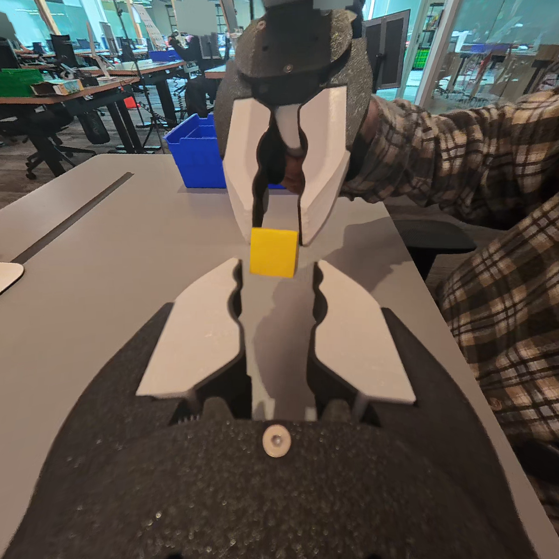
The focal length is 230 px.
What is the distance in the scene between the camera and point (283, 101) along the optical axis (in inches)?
6.06

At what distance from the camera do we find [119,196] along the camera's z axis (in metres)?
0.50

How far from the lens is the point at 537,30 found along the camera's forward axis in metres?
2.62

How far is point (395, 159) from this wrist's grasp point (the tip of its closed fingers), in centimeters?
21.7

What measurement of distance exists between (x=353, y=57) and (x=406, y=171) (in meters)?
0.19

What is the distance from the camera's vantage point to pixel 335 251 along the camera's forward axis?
363 mm

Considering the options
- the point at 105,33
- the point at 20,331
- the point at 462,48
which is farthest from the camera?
the point at 462,48

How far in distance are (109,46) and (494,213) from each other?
15.468 feet

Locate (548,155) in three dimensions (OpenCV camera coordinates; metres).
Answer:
(0.291, -0.134, 0.253)

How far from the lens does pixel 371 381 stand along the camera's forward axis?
6.6 centimetres

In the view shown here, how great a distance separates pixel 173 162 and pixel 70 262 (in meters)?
0.42

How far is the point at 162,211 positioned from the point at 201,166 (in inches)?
4.90

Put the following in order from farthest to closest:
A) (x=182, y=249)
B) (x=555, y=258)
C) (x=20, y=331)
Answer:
(x=182, y=249)
(x=20, y=331)
(x=555, y=258)

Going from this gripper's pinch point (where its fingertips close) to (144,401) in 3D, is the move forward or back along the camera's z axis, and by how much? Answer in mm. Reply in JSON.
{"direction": "back", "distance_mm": 84}

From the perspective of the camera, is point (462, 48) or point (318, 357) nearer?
point (318, 357)

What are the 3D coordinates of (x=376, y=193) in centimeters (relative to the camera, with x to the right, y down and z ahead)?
(12.6, -11.1, 30.3)

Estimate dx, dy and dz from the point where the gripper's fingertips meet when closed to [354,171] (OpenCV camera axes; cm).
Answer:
(8.2, -10.5, 10.8)

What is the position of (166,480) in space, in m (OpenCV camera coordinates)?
(-0.021, 0.037, 0.043)

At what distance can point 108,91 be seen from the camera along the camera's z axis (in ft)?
7.00

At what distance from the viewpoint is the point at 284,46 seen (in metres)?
0.14

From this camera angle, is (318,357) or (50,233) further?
(50,233)

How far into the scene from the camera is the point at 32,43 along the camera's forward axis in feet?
15.01

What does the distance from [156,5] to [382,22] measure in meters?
5.98

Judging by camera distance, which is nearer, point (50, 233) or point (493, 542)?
point (493, 542)

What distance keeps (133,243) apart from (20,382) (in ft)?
0.73

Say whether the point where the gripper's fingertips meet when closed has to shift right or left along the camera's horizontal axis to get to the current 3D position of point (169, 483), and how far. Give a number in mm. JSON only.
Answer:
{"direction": "left", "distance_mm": 19}

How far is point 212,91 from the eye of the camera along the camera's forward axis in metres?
3.44
